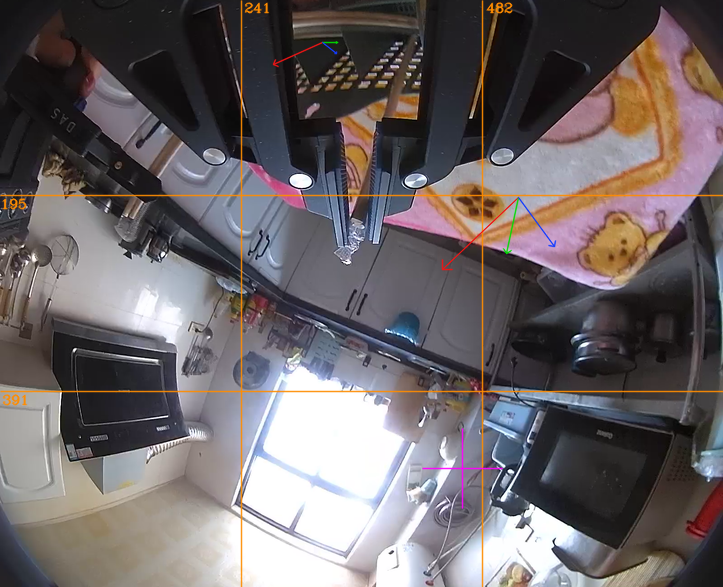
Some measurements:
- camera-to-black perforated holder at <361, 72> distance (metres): 0.16
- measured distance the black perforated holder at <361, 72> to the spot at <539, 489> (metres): 0.83
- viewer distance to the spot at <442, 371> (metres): 1.54
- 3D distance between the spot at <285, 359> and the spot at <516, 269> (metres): 1.69
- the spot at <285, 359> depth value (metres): 2.01
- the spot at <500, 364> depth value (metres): 1.31
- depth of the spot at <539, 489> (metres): 0.46
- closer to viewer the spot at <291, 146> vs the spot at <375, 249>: spot at <291, 146>
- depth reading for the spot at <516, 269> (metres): 1.42
